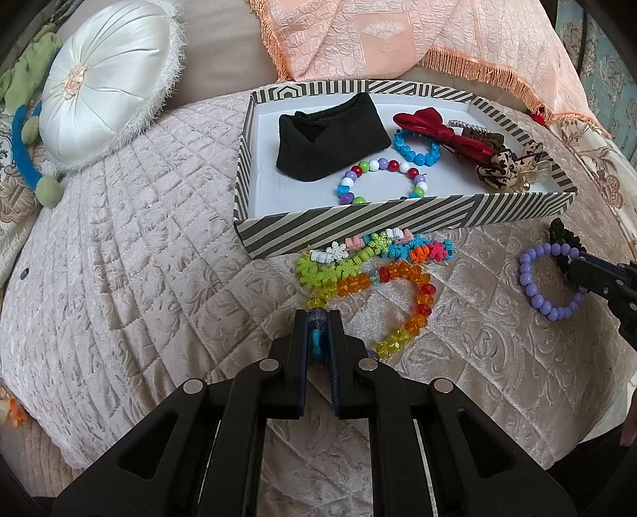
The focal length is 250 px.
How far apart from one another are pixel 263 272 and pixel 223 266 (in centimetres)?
2.8

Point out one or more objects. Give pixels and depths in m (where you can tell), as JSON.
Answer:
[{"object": "white round satin cushion", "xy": [107, 80]}, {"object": "blue bead bracelet", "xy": [416, 148]}, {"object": "black cloth", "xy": [330, 139], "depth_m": 0.154}, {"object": "striped tray", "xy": [358, 226], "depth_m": 0.136}, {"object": "multicoloured bead bracelet", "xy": [382, 181]}, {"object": "red bow", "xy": [438, 127], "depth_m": 0.189}]

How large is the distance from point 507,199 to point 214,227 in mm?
214

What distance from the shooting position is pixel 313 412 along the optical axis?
0.10 metres

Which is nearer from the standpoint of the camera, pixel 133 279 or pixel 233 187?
pixel 133 279

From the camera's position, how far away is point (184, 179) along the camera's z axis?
214mm

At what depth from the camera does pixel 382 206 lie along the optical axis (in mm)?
124

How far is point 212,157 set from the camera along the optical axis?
0.758 ft

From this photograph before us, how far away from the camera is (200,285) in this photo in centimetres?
14.2

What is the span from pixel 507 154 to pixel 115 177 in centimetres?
44.1

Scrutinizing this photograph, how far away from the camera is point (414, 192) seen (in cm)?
16.7

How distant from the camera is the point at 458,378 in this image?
10.3 centimetres

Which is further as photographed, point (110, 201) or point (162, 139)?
point (162, 139)

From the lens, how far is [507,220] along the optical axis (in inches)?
6.18

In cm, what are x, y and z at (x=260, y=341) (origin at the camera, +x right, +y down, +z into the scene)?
(-2.8, 4.2, 12.1)

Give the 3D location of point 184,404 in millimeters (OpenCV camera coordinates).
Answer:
(-39, 43, 57)

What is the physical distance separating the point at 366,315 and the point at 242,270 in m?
0.08

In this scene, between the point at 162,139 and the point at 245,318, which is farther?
the point at 162,139
